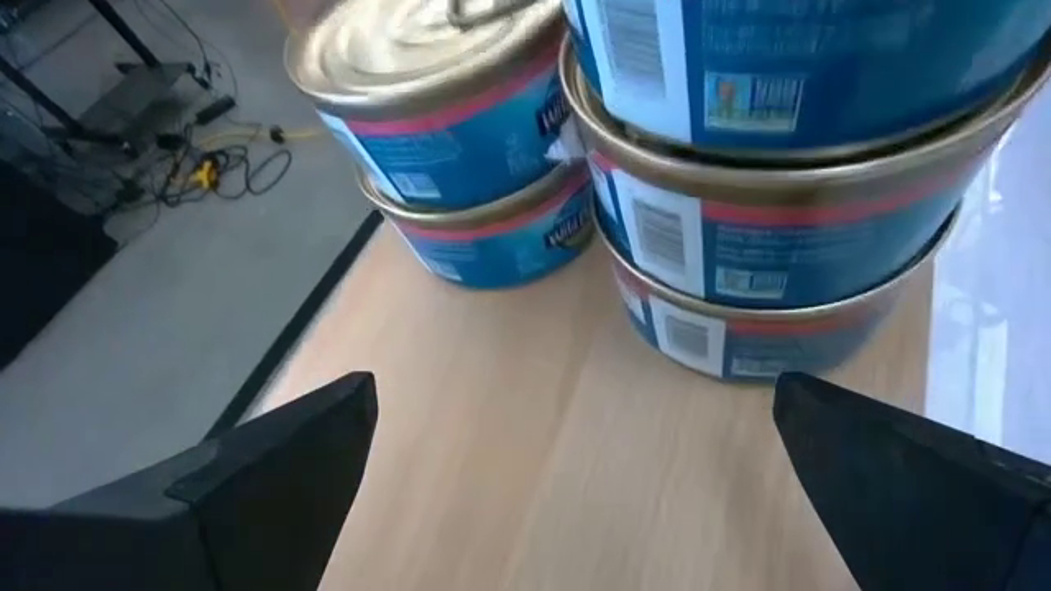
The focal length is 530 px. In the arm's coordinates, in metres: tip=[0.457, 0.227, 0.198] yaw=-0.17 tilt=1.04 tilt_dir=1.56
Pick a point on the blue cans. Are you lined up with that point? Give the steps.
Blue cans: pixel (772, 183)
Spot straight below the gripper: (613, 474)
Gap right in the picture ≈ 0.041 m
Gap up in the picture ≈ 0.018 m
Picture right, in the arm's axes = (cos(yaw), sin(yaw)) = (cos(-0.17), sin(-0.17)) = (0.986, -0.169)
Picture up, in the arm's axes = (-sin(yaw), cos(yaw)) = (0.169, 0.986)
Move = gap right · picture right + gap up · picture up = 0.041 · (0.986, -0.169) + 0.018 · (0.169, 0.986) = (0.043, 0.011) m
New position = tip + move = (0.457, 0.227) + (0.043, 0.011) = (0.500, 0.238) m
Length of the move = √(0.043² + 0.011²) = 0.044 m
Lined up (within 0.02 m)? 0.044 ≥ 0.02, so no
